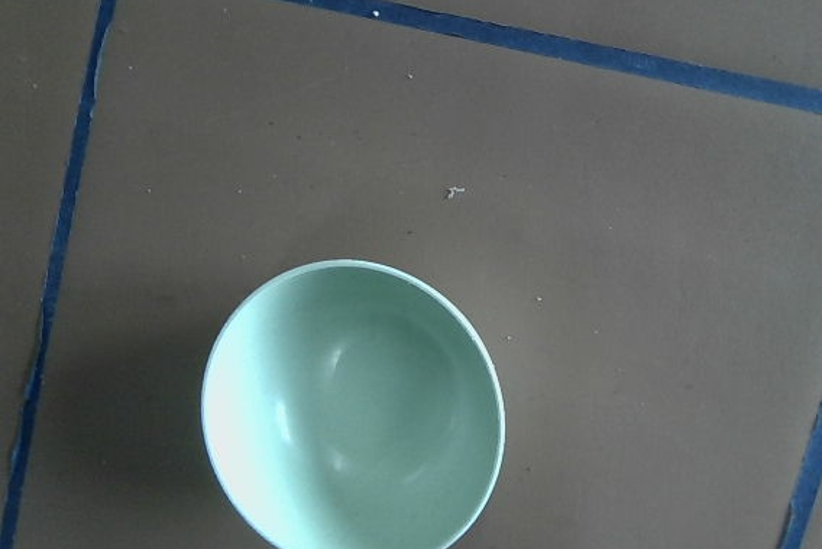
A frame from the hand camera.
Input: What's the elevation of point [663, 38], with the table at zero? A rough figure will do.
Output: 0 inches
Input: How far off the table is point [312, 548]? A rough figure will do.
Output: 2 inches
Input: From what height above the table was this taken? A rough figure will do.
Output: 13 inches
